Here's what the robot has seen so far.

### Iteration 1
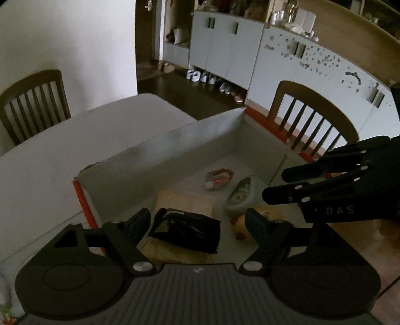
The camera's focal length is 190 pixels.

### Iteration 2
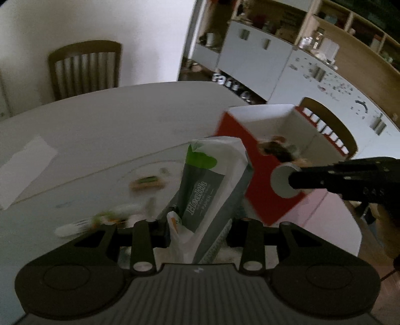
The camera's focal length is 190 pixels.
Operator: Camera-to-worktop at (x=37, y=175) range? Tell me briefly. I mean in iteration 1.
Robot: Approximately 10.8 inches.
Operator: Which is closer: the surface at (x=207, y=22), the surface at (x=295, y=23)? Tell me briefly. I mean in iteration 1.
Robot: Looks like the surface at (x=295, y=23).
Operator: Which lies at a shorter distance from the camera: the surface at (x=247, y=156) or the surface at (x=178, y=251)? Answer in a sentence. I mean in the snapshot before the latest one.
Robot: That would be the surface at (x=178, y=251).
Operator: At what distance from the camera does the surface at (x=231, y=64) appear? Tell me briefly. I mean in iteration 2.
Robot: 87.7 inches or so.
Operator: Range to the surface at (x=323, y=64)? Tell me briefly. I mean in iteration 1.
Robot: 44.5 inches from the camera.
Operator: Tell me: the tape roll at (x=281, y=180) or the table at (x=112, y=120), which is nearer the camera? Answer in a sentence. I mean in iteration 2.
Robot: That would be the tape roll.
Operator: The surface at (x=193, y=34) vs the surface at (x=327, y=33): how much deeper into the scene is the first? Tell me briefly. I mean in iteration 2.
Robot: 45.5 inches more distance.
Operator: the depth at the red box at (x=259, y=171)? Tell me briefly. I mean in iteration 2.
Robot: Depth: 11.8 inches.
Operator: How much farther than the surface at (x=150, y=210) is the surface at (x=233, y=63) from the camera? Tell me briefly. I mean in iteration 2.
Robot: Just about 75.4 inches.
